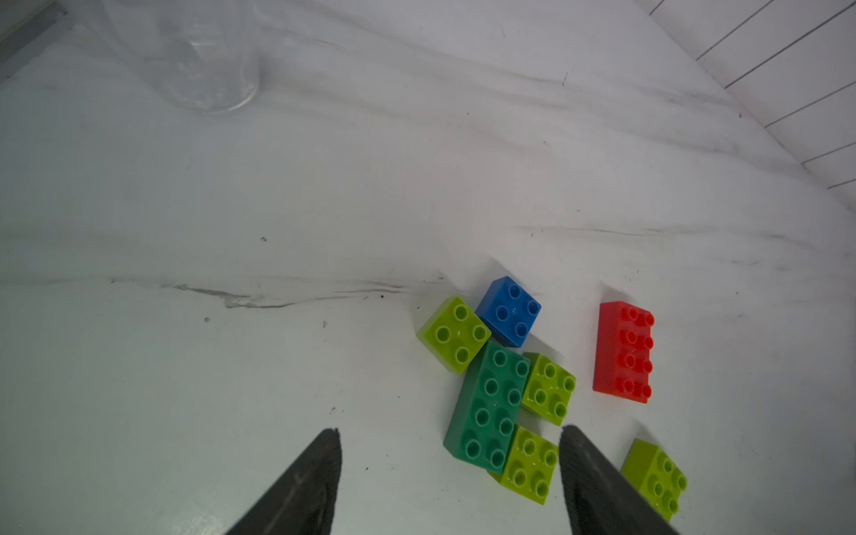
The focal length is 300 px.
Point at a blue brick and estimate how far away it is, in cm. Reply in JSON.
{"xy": [509, 309], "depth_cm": 18.9}
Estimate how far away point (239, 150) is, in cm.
16.8
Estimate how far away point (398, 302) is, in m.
0.184
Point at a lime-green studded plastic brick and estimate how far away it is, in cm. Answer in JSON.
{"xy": [649, 469], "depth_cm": 20.5}
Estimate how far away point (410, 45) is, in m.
0.217
